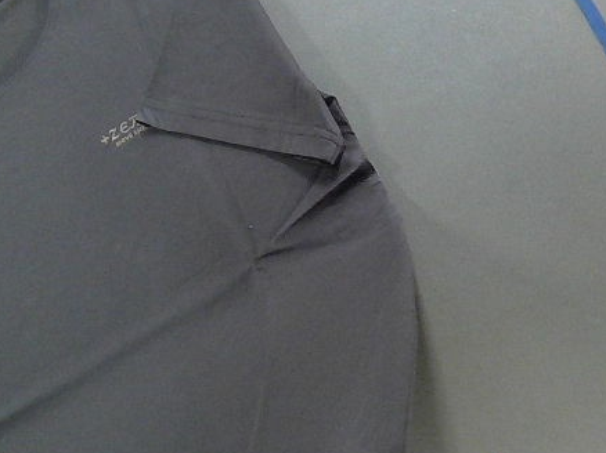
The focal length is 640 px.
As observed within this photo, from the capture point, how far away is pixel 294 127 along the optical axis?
47.2 cm

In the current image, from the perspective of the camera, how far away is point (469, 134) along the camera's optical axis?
1.412 ft

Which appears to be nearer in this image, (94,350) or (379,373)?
(379,373)

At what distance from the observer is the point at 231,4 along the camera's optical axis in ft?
1.675

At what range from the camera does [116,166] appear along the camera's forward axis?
0.512 metres

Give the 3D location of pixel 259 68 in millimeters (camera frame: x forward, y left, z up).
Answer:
(492, 32, 119)

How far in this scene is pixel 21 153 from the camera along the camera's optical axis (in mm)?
543

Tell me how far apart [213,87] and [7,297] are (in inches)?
9.05

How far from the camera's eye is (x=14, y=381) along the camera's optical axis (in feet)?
1.629

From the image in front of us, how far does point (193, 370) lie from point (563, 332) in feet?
0.824

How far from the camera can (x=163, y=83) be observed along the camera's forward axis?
0.516 m

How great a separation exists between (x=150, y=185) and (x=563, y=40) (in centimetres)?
31.5

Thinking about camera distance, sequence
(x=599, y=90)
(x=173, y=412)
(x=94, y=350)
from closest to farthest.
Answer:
1. (x=599, y=90)
2. (x=173, y=412)
3. (x=94, y=350)

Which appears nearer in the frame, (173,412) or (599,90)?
(599,90)

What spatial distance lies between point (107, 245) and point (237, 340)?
0.432 feet

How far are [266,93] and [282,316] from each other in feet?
0.553

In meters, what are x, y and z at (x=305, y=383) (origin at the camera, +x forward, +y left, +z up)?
(0.427, -0.001, -0.105)

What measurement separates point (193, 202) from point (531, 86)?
0.255 meters

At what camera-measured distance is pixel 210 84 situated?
502 mm

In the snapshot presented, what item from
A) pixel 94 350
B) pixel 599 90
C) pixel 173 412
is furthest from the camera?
pixel 94 350

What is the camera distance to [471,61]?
44.2 centimetres

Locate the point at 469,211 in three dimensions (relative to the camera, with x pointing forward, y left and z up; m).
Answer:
(0.419, -0.111, 0.010)
